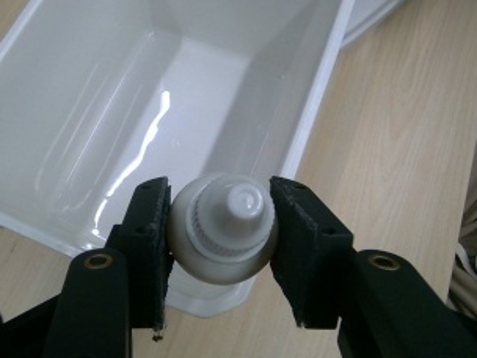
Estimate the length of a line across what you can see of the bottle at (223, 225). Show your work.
Physical size ≈ 2.9 cm
Endpoints: (223, 173), (223, 284)
Size in the image = 284 − 173 = 111 px
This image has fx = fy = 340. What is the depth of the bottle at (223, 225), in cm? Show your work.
Distance from the camera = focal length × physical size ÷ size in the image = 340 × 2.9 ÷ 111 = 8.9 cm
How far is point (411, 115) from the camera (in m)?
0.316
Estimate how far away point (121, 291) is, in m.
0.061
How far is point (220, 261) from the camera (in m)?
0.086
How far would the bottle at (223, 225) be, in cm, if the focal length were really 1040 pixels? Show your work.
Distance from the camera = focal length × physical size ÷ size in the image = 1040 × 2.9 ÷ 111 = 27.2 cm
